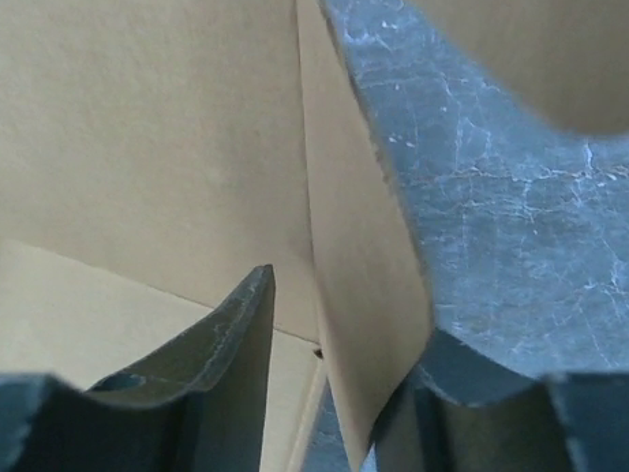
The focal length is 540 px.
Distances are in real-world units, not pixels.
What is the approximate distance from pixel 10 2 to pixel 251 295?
100mm

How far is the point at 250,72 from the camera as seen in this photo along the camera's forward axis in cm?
12.9

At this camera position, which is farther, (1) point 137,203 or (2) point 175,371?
(1) point 137,203

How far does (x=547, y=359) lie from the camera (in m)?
0.27

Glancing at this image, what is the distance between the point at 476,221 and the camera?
287mm

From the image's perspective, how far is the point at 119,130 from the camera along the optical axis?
172 mm

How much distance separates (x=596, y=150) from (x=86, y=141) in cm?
25.3

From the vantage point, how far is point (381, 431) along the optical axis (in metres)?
0.10

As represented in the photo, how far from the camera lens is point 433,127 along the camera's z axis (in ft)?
0.98

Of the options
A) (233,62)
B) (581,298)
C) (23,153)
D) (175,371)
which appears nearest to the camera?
(175,371)

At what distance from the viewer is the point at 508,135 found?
292 millimetres

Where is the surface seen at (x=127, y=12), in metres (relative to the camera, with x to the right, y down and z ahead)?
(-0.045, -0.054, 0.125)

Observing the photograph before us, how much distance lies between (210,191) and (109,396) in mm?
124

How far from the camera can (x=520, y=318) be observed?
274mm

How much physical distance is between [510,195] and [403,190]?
0.191ft

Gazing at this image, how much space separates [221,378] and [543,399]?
0.05 meters

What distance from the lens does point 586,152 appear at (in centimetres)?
28.4

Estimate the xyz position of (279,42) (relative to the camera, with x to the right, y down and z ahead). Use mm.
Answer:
(-8, -43, 117)

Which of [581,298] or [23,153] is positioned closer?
[23,153]

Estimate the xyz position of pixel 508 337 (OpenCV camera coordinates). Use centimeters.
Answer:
(9.9, 5.2, 27.4)

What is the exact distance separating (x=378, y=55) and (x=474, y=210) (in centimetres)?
11.0

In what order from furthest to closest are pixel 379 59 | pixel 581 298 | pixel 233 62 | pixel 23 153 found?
pixel 379 59 → pixel 581 298 → pixel 23 153 → pixel 233 62

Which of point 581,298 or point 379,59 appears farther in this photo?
point 379,59
